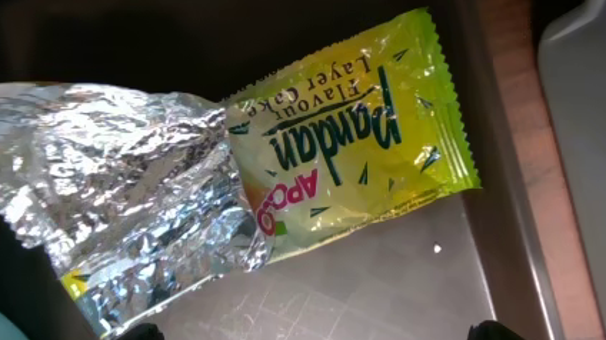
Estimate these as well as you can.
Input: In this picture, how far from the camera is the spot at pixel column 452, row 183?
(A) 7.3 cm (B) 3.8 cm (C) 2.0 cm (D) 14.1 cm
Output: D
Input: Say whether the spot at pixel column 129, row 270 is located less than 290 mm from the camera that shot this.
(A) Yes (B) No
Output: A
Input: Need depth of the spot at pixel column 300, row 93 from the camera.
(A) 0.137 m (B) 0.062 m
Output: A
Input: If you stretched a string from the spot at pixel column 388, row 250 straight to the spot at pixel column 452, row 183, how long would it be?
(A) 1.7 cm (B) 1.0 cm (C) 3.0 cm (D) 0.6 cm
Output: C
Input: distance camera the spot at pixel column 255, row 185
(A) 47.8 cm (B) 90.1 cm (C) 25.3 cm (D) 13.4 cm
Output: D
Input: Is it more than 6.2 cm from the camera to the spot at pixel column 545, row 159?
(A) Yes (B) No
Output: A
